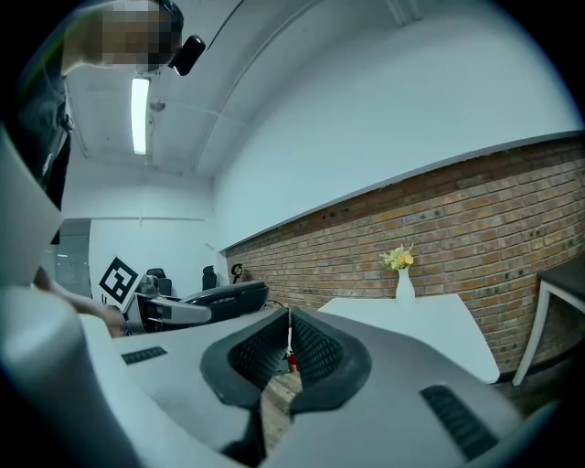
camera-nearest of the point at 226,148 and the point at 345,122: The point at 345,122
the point at 190,242 depth from viewpoint: 2179 mm
Euclidean the point at 345,122–the point at 190,242: 2779 mm
extra depth of the point at 227,238 over the point at 293,181: 996 mm
estimated depth of the point at 328,229: 1014 mm
the point at 332,296 camera range: 981 mm
